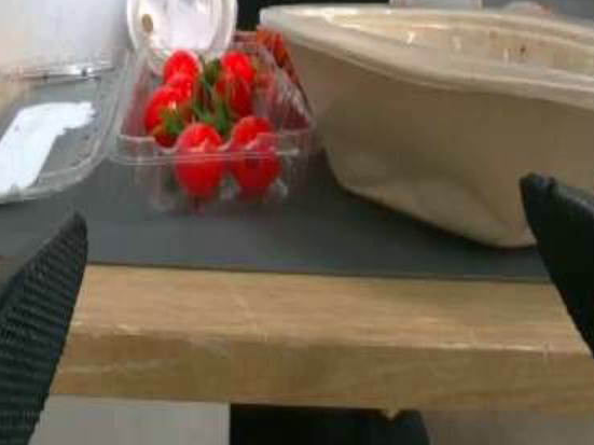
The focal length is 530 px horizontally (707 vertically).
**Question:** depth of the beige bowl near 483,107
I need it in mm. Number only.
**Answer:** 190

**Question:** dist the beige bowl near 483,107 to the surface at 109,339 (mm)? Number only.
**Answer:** 144

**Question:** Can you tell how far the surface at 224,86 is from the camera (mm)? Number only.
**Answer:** 310

